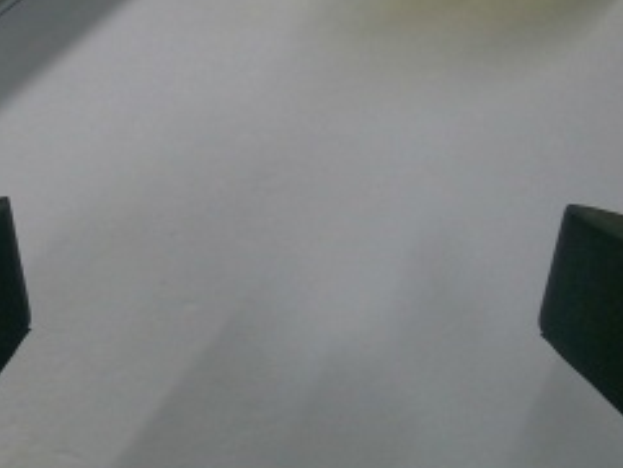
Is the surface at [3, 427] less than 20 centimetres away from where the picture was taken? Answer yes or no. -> yes
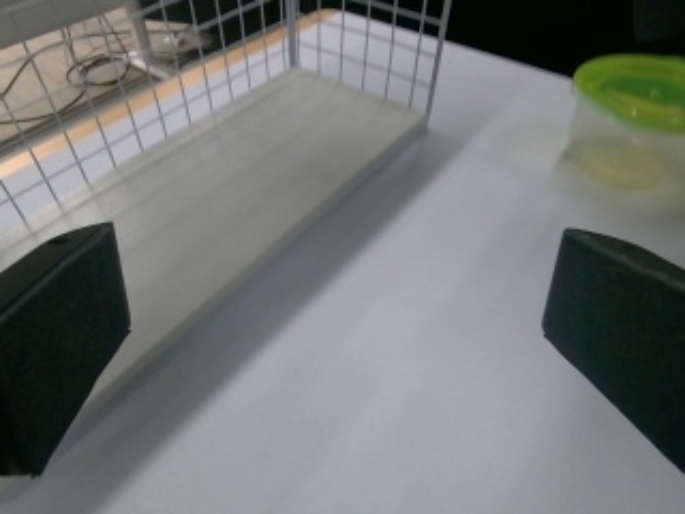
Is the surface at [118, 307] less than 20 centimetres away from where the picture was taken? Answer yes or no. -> yes
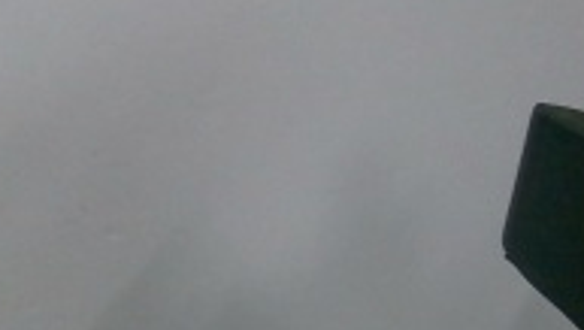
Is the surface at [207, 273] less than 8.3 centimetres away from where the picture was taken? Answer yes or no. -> no
